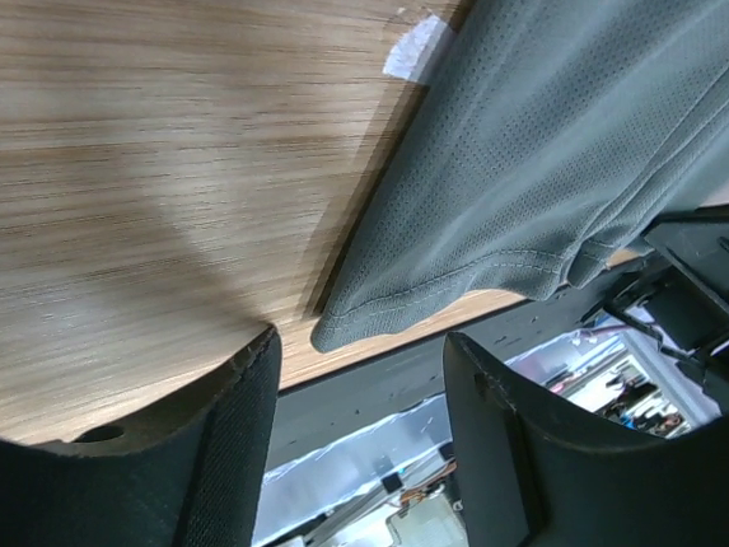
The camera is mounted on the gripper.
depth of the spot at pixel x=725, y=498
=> From the viewpoint of this photo, the spot at pixel x=725, y=498 is 1.4 inches away.
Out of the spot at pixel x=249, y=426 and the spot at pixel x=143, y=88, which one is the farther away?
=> Between the spot at pixel x=249, y=426 and the spot at pixel x=143, y=88, the object deeper in the scene is the spot at pixel x=249, y=426.
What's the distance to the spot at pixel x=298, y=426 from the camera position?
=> From where the picture was taken, the spot at pixel x=298, y=426 is about 9.5 inches away.
